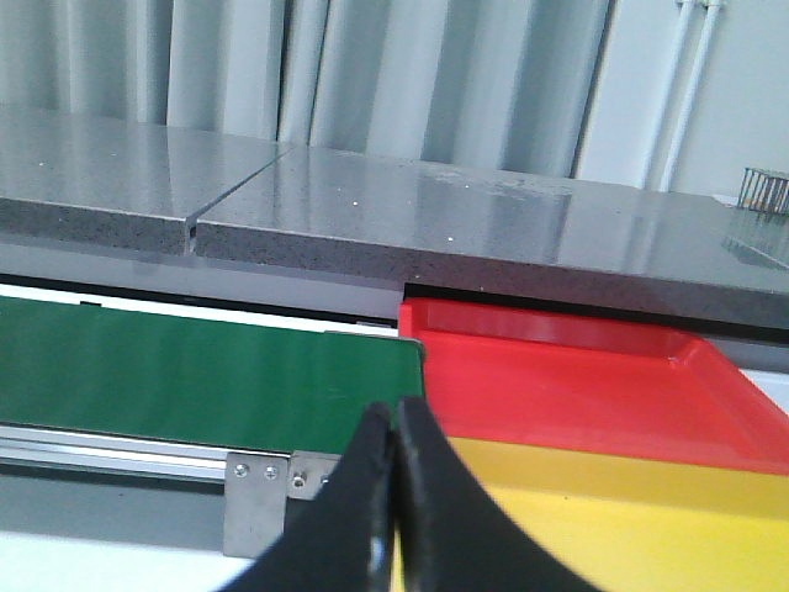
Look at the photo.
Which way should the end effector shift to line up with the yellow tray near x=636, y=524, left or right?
Right

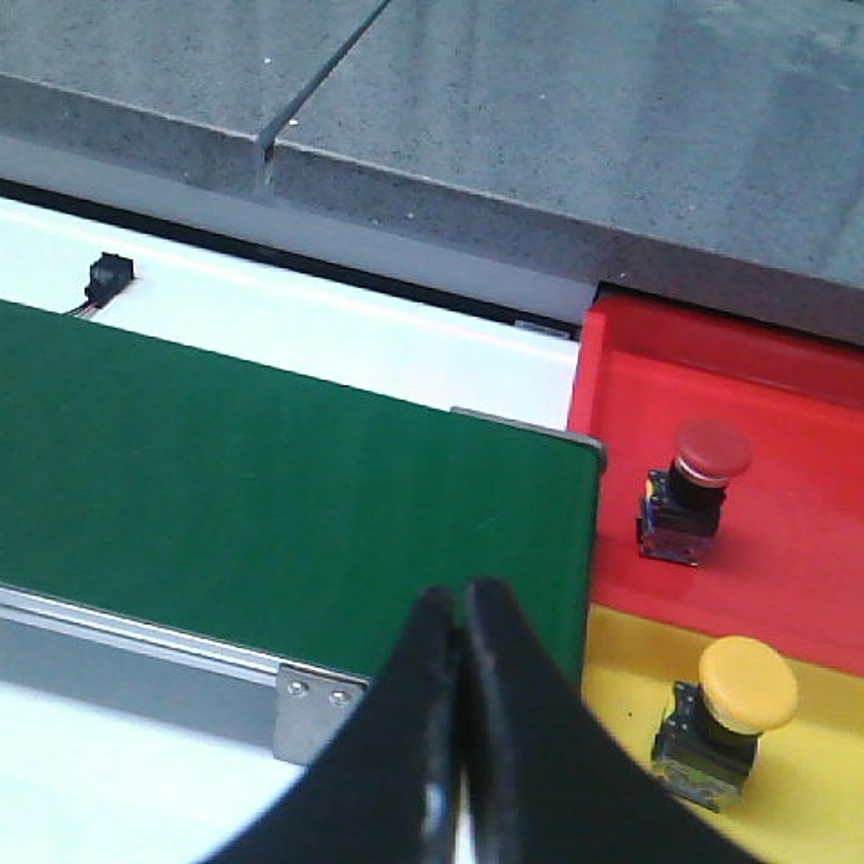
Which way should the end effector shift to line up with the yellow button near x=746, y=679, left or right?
Right

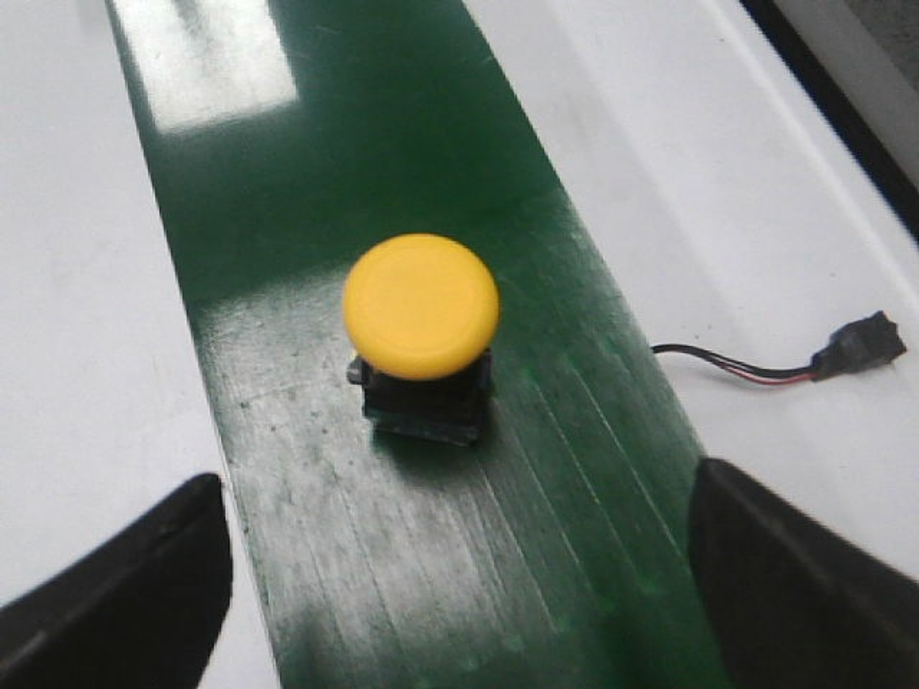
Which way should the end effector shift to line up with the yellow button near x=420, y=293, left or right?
Left

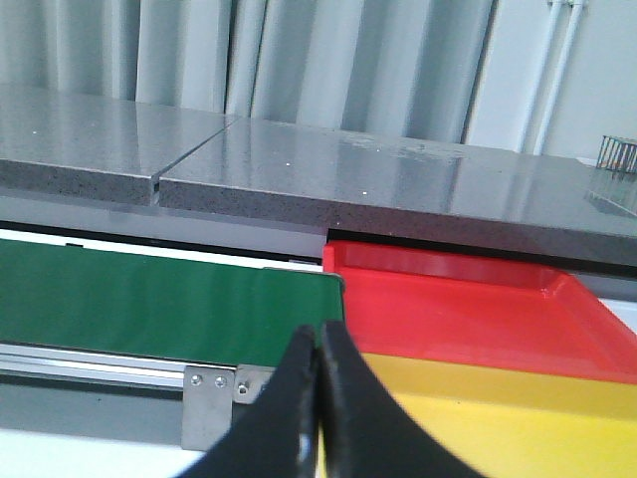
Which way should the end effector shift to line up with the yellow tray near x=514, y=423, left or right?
Right

